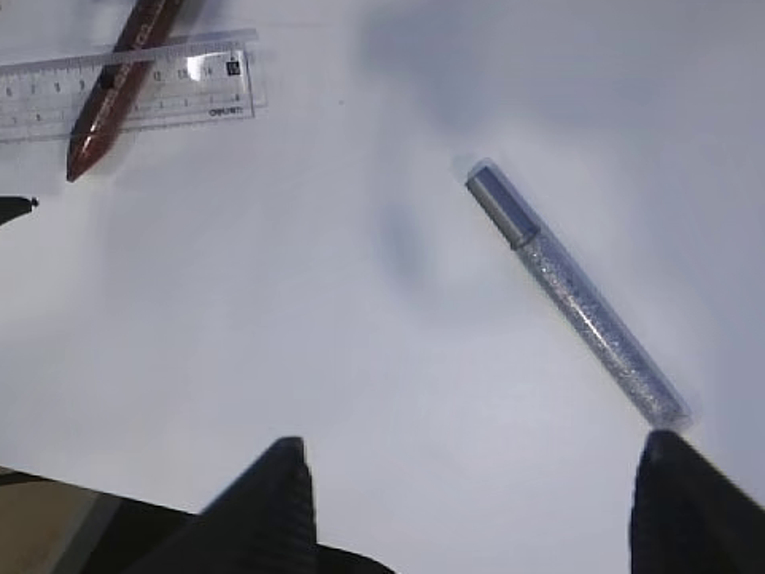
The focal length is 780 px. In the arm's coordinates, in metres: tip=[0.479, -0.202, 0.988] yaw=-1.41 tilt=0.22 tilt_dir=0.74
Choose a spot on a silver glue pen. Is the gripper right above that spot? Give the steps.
Silver glue pen: at (541, 252)
Going straight down, the gripper lands at: (515, 244)
Error right in the image ≈ 0.010 m
Error up in the image ≈ -0.004 m
Image right, in the arm's axes = (cos(yaw), sin(yaw)) = (cos(-1.41), sin(-1.41)) = (0.160, -0.987)
Image up, in the arm's axes = (-sin(yaw), cos(yaw)) = (0.987, 0.160)
Move = error right · image right + error up · image up = 0.010 · (0.160, -0.987) + (-0.004) · (0.987, 0.160) = (-0.002, -0.011) m
Target = tip + move = (0.479, -0.202) + (-0.002, -0.011) = (0.477, -0.213) m
Length of the move = √((-0.002)² + (-0.011)²) = 0.011 m
Lined up (within 0.02 m)? 0.011 < 0.02, so yes
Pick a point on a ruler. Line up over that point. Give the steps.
Ruler: at (202, 80)
Going straight down, the gripper lands at: (515, 244)
Error right in the image ≈ -0.124 m
Error up in the image ≈ 0.060 m
Image right, in the arm's axes = (cos(yaw), sin(yaw)) = (cos(-1.41), sin(-1.41)) = (0.160, -0.987)
Image up, in the arm's axes = (-sin(yaw), cos(yaw)) = (0.987, 0.160)
Move = error right · image right + error up · image up = -0.124 · (0.160, -0.987) + 0.060 · (0.987, 0.160) = (0.039, 0.132) m
Target = tip + move = (0.479, -0.202) + (0.039, 0.132) = (0.518, -0.070) m
Length of the move = √(0.039² + 0.132²) = 0.138 m
Lined up before moving (within 0.02 m)? 0.138 ≥ 0.02, so no
